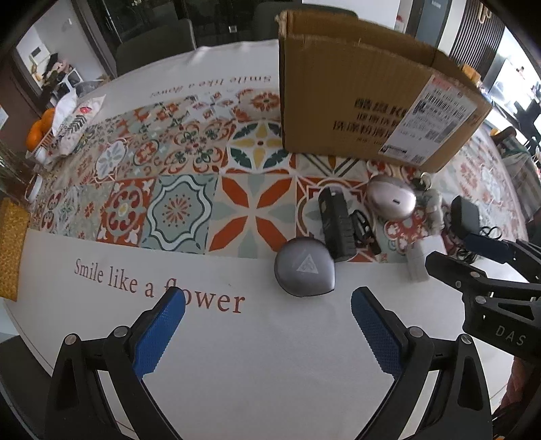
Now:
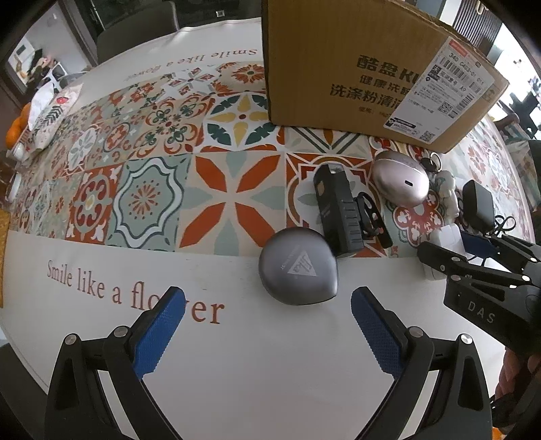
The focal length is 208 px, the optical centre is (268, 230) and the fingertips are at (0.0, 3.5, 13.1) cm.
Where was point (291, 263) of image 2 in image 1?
[299, 263]
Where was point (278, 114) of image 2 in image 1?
[291, 143]
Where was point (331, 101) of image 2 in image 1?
[334, 133]
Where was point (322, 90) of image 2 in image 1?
[327, 125]
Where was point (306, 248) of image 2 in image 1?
[311, 253]
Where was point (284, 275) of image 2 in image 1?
[293, 273]
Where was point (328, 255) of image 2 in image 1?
[328, 259]
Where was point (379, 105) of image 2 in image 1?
[373, 136]
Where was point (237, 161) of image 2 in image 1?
[257, 182]
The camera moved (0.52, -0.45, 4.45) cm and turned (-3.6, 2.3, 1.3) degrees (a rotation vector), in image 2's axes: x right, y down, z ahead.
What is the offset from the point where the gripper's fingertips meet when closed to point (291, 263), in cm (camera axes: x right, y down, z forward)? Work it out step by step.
Match in image 1: (299, 263)
Lens distortion: small
With the camera's turn undone = (299, 263) rotated by (3.6, -2.3, -1.3) degrees = (291, 249)
Parallax in y = 249 - 263 = -14 px
Pixels from centre = 249 - 230 = 19 px
Depth = (focal length · move down - pixels from centre · move ahead) / parallax = (208 · (-0.45) - 19 · 4.45) / (-14) = (-93.6 - 84.55) / (-14) = -178.15 / (-14) = 12.7 cm
Right of the camera = (x - centre x) · depth / focal length = (291 - 268) · 12.7 / 208 = 1.4 cm
Down from the camera = (y - centre y) · depth / focal length = (263 - 230) · 12.7 / 208 = 2.0 cm
From the fingertips = (right, down, depth) - fingertips = (1.4, 2.0, 12.7) - (0.0, 3.5, 13.1) = (1.4, -1.5, -0.4) cm
Is that point where the fingertips would close? maybe
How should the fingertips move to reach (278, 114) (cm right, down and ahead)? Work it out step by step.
Match in image 1: (291, 143)
Lens distortion: too large to triangulate
Depth by eye ≈ 18.0 cm
Right of the camera ≈ 1.0 cm
Down from the camera ≈ -11.2 cm
From the fingertips = (right, down, depth) - fingertips = (1.0, -11.2, 18.0) - (0.0, 3.5, 13.1) = (1.0, -14.7, 4.9) cm
Is that point where the fingertips would close? no
